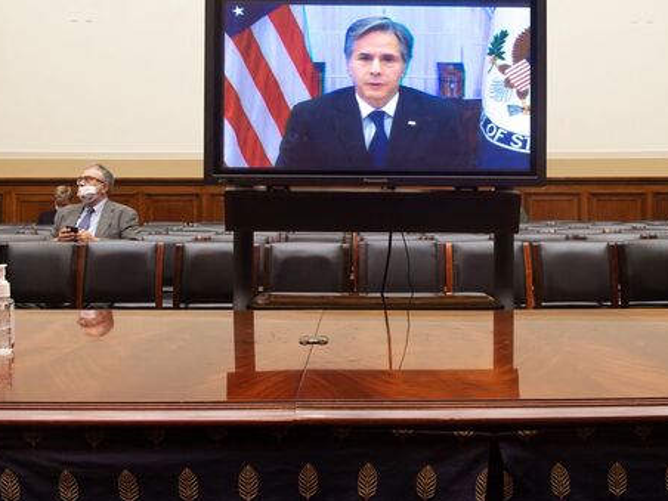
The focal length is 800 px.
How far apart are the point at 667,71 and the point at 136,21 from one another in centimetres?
646

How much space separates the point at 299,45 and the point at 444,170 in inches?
18.8

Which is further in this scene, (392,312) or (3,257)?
(3,257)

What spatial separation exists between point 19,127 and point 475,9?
8856 mm

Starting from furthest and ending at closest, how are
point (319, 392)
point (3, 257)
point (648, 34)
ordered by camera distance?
point (648, 34) → point (3, 257) → point (319, 392)

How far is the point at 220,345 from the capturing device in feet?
4.79

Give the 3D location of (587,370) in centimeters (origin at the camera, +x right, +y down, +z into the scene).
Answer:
(38, 18, 120)

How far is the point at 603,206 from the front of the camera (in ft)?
31.8

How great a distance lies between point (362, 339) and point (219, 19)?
973 mm

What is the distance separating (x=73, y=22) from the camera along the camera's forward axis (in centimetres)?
972

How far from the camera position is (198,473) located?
3.61ft

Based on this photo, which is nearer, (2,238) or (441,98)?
(441,98)

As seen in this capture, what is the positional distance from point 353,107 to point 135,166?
8.22 metres

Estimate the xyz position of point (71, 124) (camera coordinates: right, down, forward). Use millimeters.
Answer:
(-3151, -1515, 9785)

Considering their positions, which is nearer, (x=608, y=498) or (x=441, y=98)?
(x=608, y=498)

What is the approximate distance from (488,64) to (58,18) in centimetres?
887

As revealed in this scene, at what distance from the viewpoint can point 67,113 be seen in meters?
9.78

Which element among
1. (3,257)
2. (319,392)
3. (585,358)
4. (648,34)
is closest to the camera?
(319,392)

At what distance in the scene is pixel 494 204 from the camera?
2.04 meters

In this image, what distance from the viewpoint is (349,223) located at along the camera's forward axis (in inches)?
79.9

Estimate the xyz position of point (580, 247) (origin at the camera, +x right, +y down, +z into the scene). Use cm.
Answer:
(117, -1, 375)

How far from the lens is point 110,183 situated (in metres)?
5.73

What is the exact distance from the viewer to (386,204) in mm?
2025
